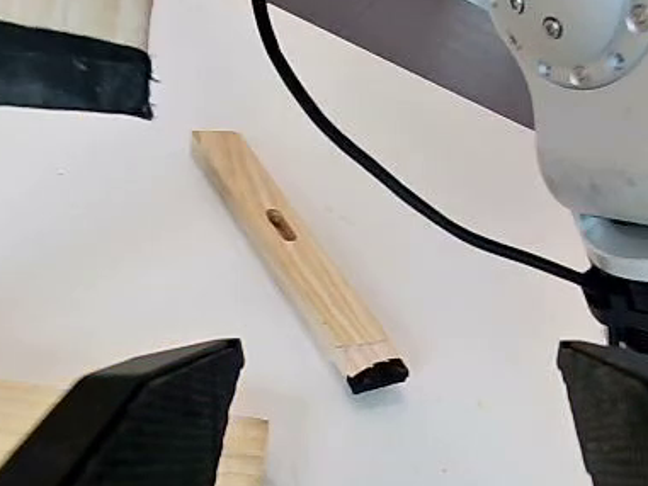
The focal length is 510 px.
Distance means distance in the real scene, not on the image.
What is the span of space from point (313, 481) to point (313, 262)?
14.0 centimetres

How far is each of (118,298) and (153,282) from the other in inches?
0.86

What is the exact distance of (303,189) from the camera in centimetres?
42.7

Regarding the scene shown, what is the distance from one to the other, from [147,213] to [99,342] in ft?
0.355

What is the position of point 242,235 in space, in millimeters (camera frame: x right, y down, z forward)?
(-55, -4, 366)

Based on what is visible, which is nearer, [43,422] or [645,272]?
[43,422]

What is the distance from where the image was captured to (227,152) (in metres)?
0.401

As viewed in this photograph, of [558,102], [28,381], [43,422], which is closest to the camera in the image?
[43,422]

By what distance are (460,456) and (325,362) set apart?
3.72 inches

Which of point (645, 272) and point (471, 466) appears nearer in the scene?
point (645, 272)

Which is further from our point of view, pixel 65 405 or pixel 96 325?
pixel 96 325

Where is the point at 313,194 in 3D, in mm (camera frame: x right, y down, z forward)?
(-7, -37, 425)

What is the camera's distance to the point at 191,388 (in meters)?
0.080

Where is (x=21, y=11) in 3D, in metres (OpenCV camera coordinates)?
(-0.062, -0.047, 0.126)

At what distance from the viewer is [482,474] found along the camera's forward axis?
0.264 m

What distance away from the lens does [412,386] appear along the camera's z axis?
0.301 metres

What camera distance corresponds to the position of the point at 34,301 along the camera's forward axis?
11.26 inches

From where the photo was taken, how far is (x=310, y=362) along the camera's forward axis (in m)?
0.296

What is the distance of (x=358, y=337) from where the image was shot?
0.958ft

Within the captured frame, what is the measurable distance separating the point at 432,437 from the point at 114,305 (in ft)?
0.624

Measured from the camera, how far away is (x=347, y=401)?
0.922ft

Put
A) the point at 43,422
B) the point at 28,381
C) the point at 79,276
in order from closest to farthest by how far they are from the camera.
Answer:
the point at 43,422 < the point at 28,381 < the point at 79,276

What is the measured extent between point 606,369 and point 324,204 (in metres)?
0.351
